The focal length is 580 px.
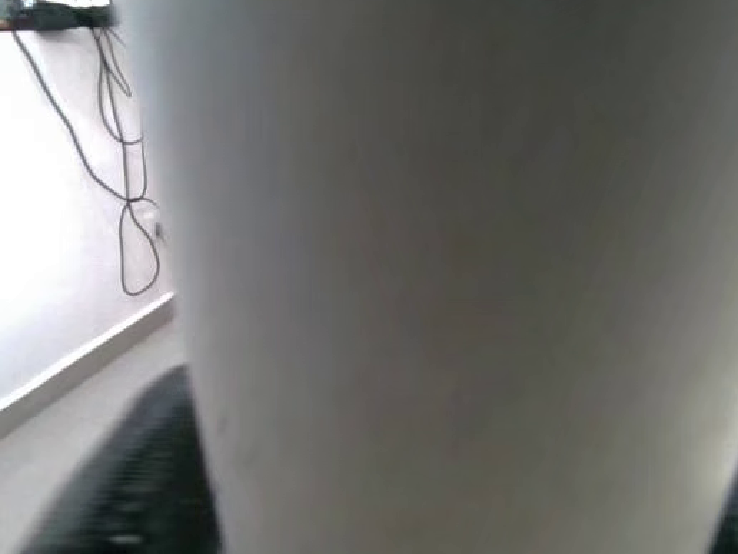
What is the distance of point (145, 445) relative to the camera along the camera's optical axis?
64 millimetres

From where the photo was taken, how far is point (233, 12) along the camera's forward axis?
45 millimetres

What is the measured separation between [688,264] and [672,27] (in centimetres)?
1.8

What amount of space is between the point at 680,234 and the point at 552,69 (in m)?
0.02

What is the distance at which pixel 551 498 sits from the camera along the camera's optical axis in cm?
5.6

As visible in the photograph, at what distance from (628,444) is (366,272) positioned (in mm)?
29

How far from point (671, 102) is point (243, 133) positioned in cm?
3.2

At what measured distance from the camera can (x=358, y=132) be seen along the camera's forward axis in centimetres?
4.5

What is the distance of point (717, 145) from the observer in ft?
0.15

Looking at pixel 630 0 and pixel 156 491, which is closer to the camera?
pixel 630 0

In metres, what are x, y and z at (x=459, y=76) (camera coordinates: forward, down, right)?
(0.042, -0.014, 0.006)

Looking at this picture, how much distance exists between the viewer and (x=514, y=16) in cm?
4.1

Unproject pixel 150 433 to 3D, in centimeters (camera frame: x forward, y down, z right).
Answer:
(6.5, 1.8, -2.5)

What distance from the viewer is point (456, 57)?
1.65 inches

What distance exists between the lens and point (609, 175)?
0.04m

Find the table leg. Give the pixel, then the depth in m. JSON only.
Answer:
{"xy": [469, 287], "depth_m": 0.048}
